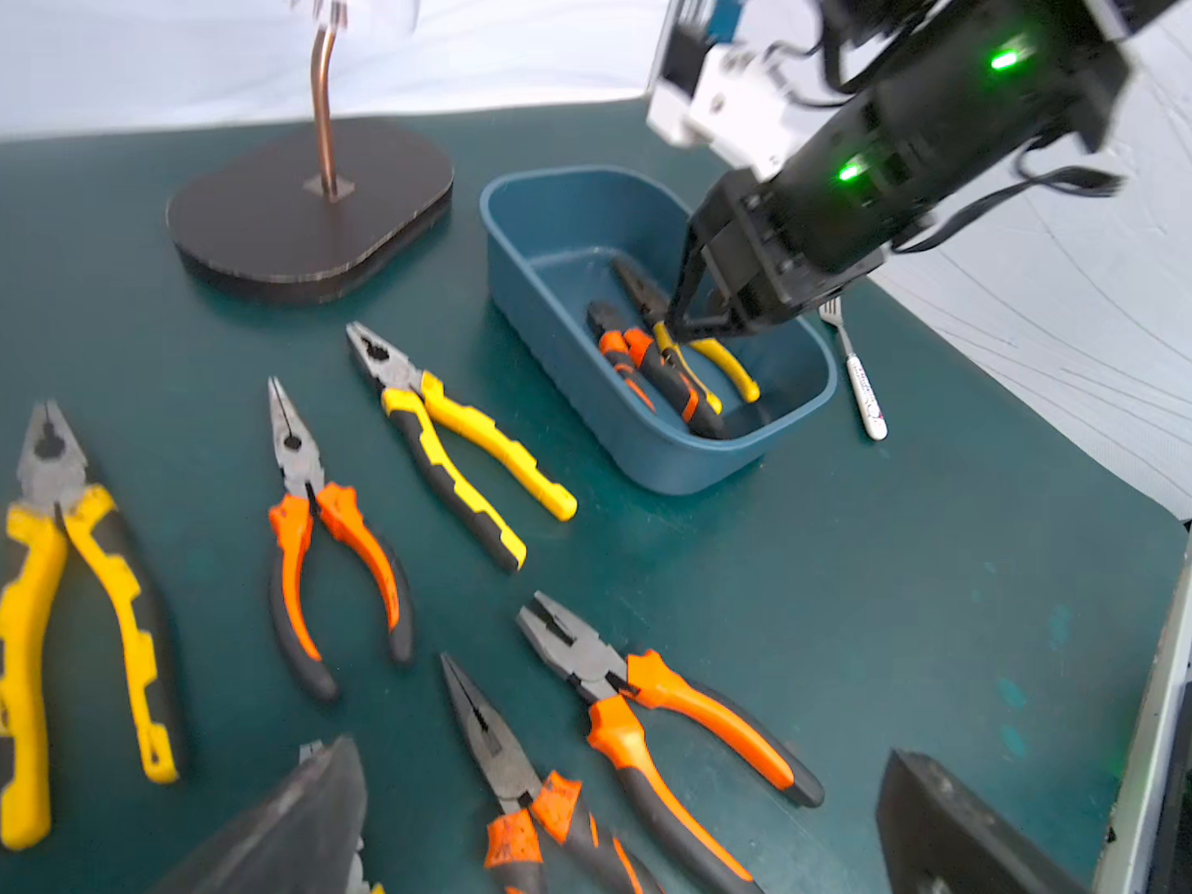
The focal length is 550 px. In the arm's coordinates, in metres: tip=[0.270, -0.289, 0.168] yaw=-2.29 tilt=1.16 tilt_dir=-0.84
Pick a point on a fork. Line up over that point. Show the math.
Fork: pixel (857, 382)
Spot straight below the gripper: (516, 870)
Offset right in the image: about 0.245 m
Offset up in the image: about 0.321 m
Image right, in the arm's axes = (cos(yaw), sin(yaw)) = (cos(-2.29), sin(-2.29)) = (-0.659, -0.752)
Image up, in the arm's axes = (-sin(yaw), cos(yaw)) = (0.752, -0.659)
Move = offset right * image right + offset up * image up = 0.245 * (-0.659, -0.752) + 0.321 * (0.752, -0.659) = (0.080, -0.396) m
Target = tip + move = (0.270, -0.289) + (0.080, -0.396) = (0.350, -0.685) m
Length of the move = sqrt(0.080^2 + (-0.396)^2) = 0.404 m
Lined up before the move (within 0.02 m)? 0.404 >= 0.02, so no
